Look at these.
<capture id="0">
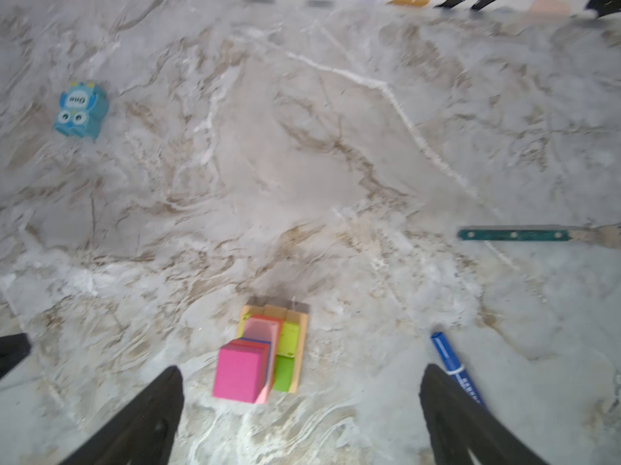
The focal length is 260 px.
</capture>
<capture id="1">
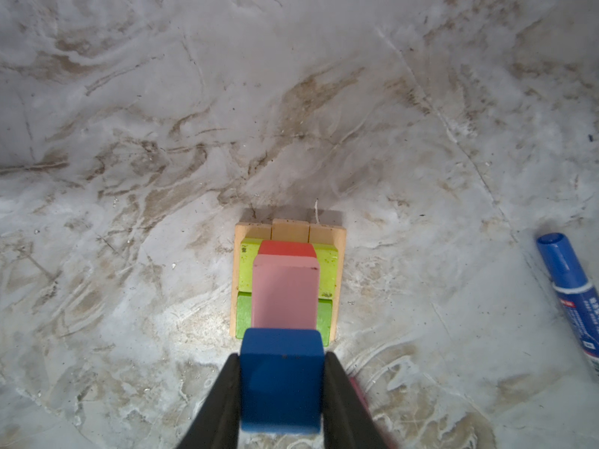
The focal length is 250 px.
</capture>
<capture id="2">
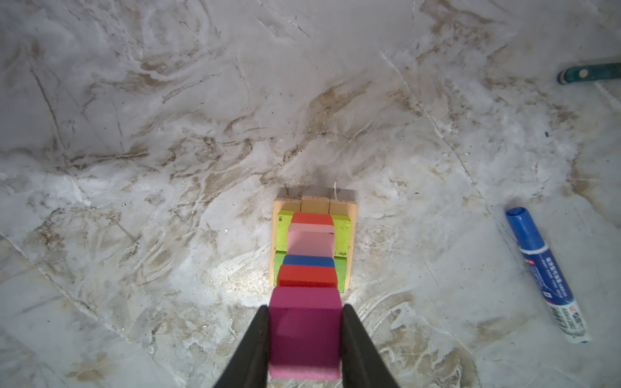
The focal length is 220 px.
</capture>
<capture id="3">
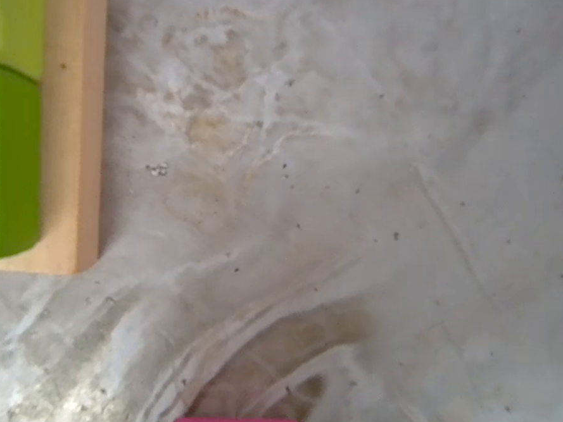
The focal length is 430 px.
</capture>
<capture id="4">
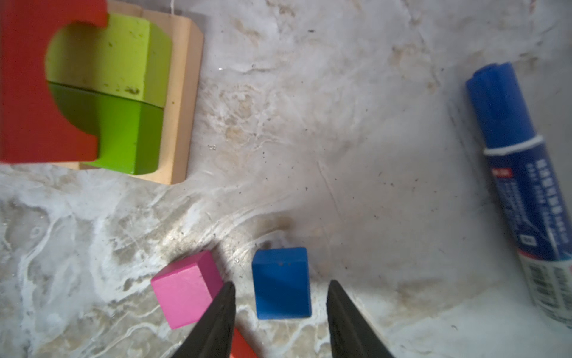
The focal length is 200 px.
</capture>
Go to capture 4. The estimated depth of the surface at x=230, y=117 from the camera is 11 cm.
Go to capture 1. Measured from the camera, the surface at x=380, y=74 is 17 cm away.
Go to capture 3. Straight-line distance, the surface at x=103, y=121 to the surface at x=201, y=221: 3 cm.
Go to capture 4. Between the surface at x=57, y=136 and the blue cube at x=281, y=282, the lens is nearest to the surface at x=57, y=136.
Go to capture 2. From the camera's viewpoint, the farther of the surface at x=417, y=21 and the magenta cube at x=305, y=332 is the surface at x=417, y=21.
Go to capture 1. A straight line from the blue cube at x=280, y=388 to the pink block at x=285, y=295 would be 3 cm long.
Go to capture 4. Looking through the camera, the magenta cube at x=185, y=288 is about 11 cm away.
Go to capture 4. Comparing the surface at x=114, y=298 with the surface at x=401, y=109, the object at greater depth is the surface at x=114, y=298.
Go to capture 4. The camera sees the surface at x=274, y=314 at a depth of 11 cm.
